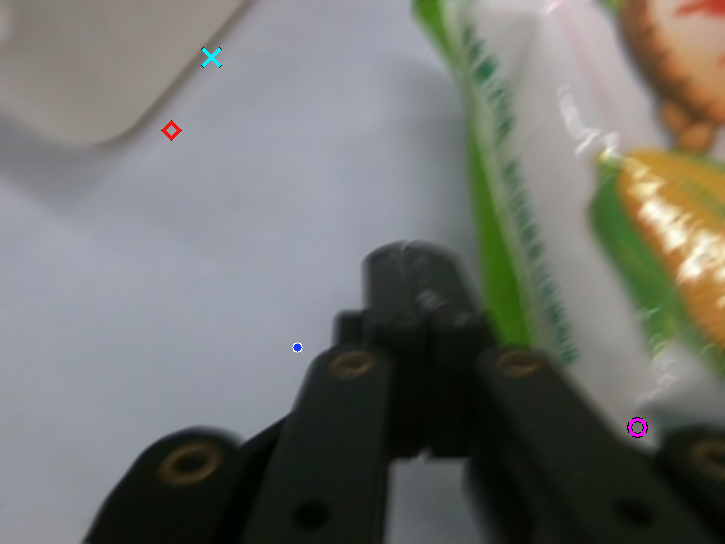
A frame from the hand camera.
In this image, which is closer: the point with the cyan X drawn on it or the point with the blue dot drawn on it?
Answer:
the point with the blue dot drawn on it
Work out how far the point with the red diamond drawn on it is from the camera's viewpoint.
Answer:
around 171 mm
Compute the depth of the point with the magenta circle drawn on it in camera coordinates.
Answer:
around 75 mm
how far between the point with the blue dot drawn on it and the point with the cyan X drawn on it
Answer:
around 118 mm
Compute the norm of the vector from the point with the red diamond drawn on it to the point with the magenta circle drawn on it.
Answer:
around 163 mm
